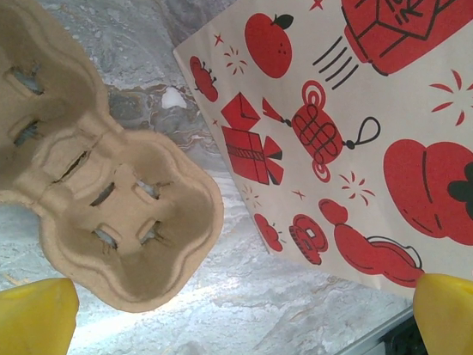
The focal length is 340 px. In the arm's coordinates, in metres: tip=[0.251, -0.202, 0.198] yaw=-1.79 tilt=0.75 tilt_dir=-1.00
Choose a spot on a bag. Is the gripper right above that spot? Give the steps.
Bag: at (372, 116)
Spot straight below the gripper: (107, 229)
Gap right in the picture ≈ 0.089 m
Gap up in the picture ≈ 0.064 m
Picture right, in the arm's axes = (cos(yaw), sin(yaw)) = (cos(-1.79), sin(-1.79)) = (-0.217, -0.976)
Picture up, in the arm's axes = (-sin(yaw), cos(yaw)) = (0.976, -0.217)
Move = gap right * picture right + gap up * picture up = 0.089 * (-0.217, -0.976) + 0.064 * (0.976, -0.217) = (0.043, -0.101) m
New position = tip + move = (0.251, -0.202) + (0.043, -0.101) = (0.294, -0.303) m
Distance to move = sqrt(0.043^2 + (-0.101)^2) = 0.110 m
Lined up (within 0.02 m)? 0.110 >= 0.02, so no
